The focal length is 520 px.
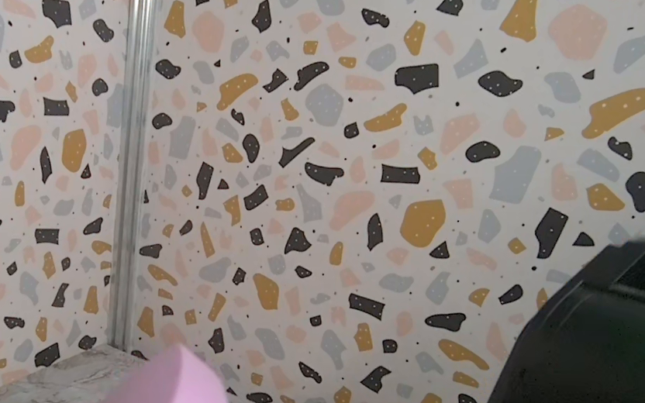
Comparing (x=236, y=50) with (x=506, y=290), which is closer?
(x=506, y=290)

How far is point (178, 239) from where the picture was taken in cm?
89.1

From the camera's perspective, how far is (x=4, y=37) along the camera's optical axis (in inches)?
24.44

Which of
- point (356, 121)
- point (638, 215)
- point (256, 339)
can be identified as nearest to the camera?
point (638, 215)

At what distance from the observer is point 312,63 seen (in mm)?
817

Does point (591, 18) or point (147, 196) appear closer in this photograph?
point (591, 18)

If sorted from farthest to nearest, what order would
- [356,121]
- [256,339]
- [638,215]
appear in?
1. [256,339]
2. [356,121]
3. [638,215]

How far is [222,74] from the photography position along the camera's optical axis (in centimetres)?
85.2

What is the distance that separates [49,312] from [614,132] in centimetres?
79.6

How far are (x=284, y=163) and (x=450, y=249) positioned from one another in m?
0.26

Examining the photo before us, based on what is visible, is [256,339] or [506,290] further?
[256,339]

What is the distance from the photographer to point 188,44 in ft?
2.83

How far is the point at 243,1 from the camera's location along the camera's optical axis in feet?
2.75

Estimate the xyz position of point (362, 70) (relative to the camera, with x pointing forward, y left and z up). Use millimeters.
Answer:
(801, -44, 167)

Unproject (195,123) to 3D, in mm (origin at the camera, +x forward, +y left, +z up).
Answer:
(869, 214, 121)

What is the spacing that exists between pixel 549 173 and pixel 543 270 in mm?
114

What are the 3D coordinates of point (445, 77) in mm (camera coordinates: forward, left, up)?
(776, -146, 144)

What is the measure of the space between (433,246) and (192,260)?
38.4cm

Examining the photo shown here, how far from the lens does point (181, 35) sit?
864 millimetres

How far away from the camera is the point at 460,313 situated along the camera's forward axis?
30.86 inches

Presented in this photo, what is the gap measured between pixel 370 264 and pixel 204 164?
308mm

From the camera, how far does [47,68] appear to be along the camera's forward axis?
69.6 centimetres

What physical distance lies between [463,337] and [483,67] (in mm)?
333
